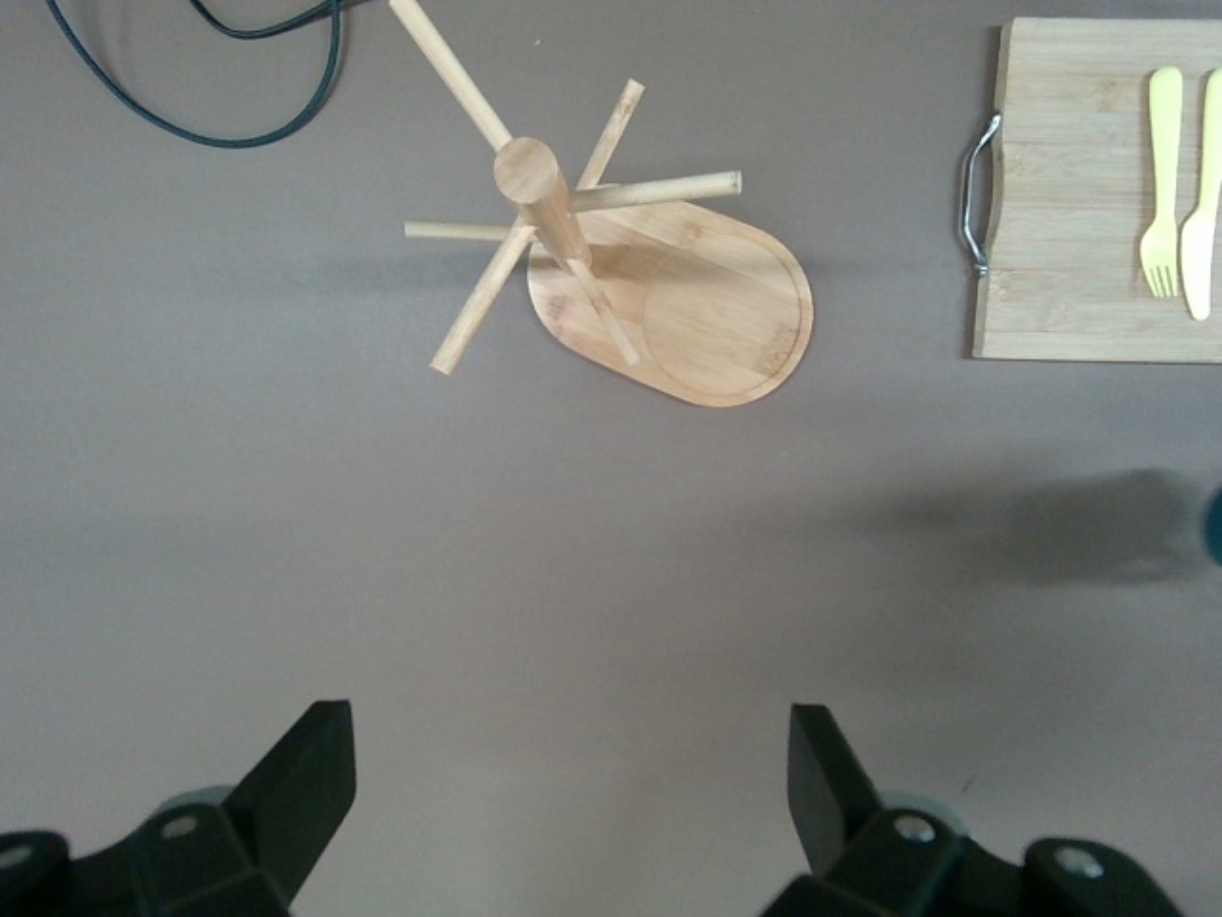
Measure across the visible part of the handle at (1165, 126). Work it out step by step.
Actual size ≈ 10.0 cm
Edges: (1165, 67), (1165, 214)
Apparent size = 214 - 67 = 147 px
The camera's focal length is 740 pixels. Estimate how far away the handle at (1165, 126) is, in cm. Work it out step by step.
Distance = focal length * actual size / apparent size = 740 * 10.0 / 147 = 50.3 cm
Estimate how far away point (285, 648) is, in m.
0.611
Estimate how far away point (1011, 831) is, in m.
0.632
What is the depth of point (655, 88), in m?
0.544
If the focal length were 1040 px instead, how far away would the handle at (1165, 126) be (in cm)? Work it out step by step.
Distance = focal length * actual size / apparent size = 1040 * 10.0 / 147 = 70.7 cm
